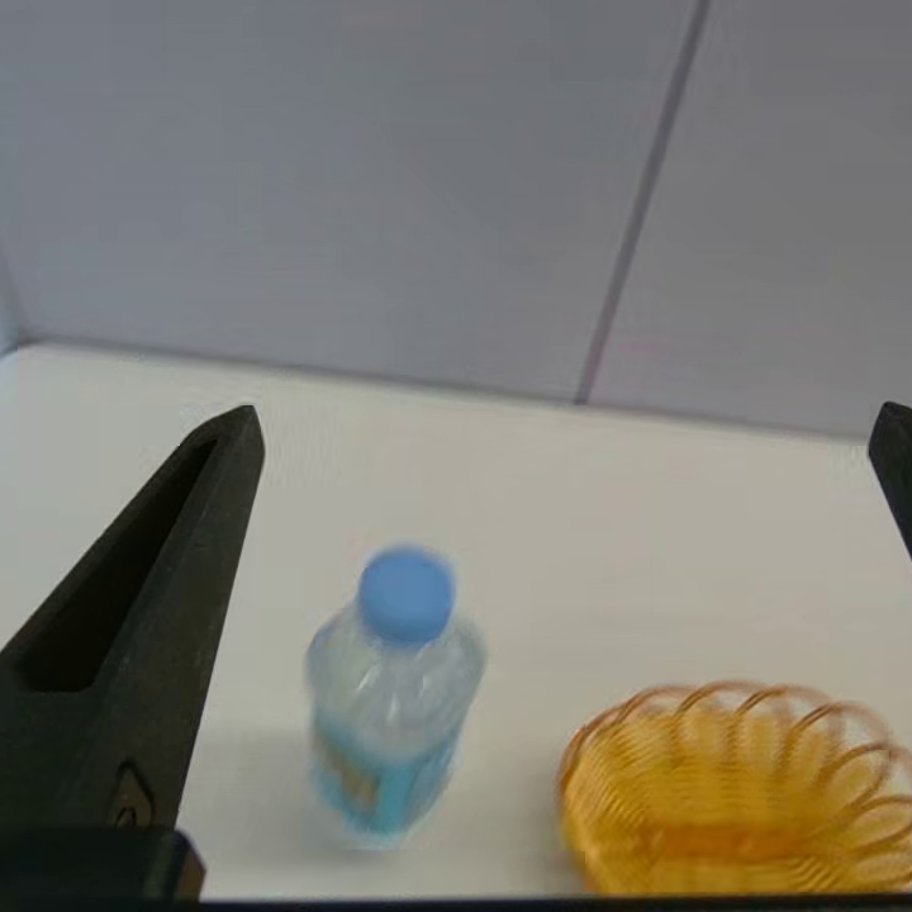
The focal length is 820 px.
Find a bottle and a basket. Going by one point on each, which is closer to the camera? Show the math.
Bottle: at (394, 654), depth ≈ 29.1 cm
Basket: at (742, 787), depth ≈ 41.9 cm
Comparison: 29.1 < 41.9
Closer to the camera: bottle
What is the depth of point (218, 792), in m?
0.39
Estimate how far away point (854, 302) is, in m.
0.56
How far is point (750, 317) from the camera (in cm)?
57.0
